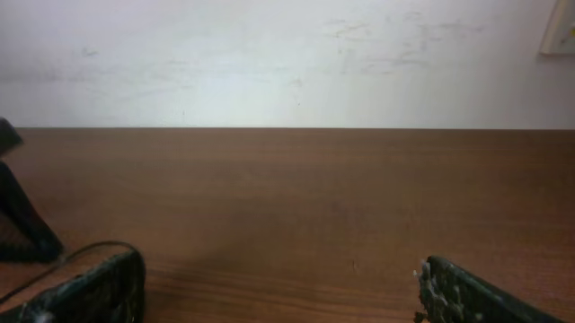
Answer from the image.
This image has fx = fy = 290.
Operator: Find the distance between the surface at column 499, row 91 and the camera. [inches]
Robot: 21.0
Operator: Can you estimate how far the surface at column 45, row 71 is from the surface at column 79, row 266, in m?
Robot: 0.566
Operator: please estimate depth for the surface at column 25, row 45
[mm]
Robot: 638
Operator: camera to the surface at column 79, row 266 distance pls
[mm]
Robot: 324
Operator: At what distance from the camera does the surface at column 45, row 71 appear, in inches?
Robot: 26.0
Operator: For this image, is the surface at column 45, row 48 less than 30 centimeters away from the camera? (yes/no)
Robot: no
